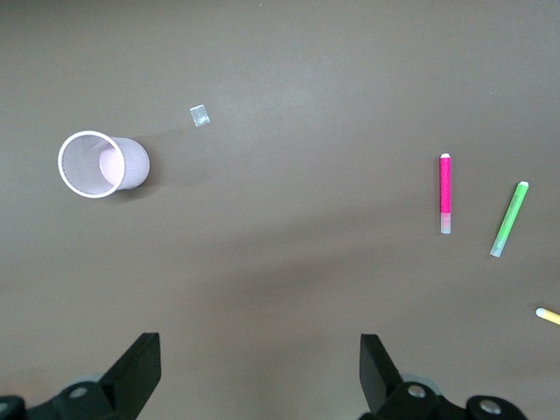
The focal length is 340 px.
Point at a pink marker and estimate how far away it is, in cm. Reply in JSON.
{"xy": [444, 159], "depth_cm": 53.6}
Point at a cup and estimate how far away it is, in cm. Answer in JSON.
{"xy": [100, 165], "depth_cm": 51.7}
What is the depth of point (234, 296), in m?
0.59
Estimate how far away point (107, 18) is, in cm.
49.7
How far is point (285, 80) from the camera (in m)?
0.52
